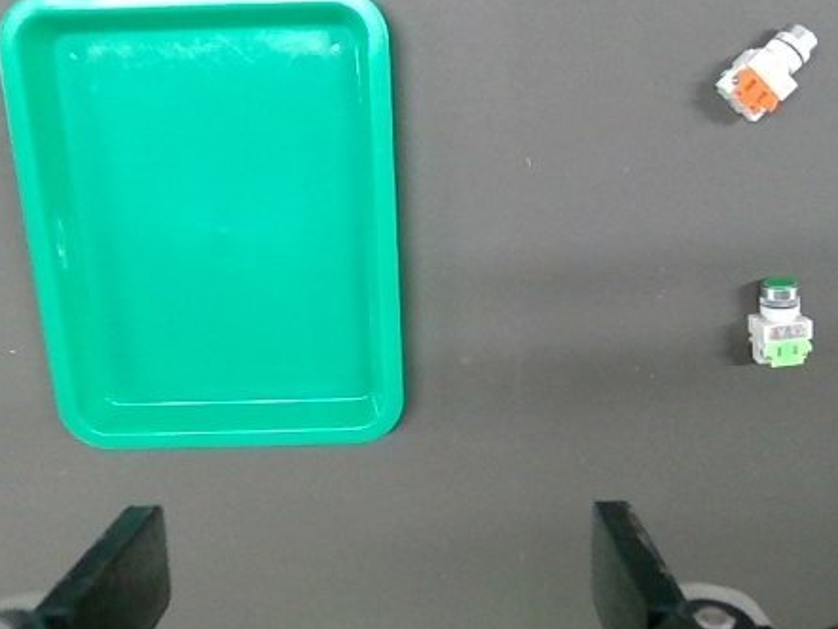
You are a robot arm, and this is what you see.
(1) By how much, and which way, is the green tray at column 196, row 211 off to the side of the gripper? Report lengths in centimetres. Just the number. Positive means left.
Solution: 16
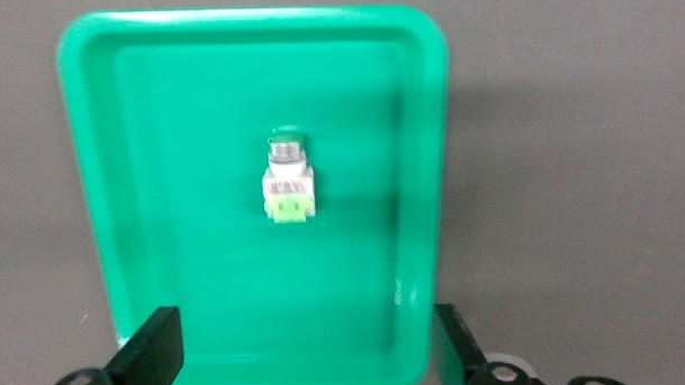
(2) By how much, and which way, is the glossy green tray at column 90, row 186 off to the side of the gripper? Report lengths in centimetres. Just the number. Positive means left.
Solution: 17
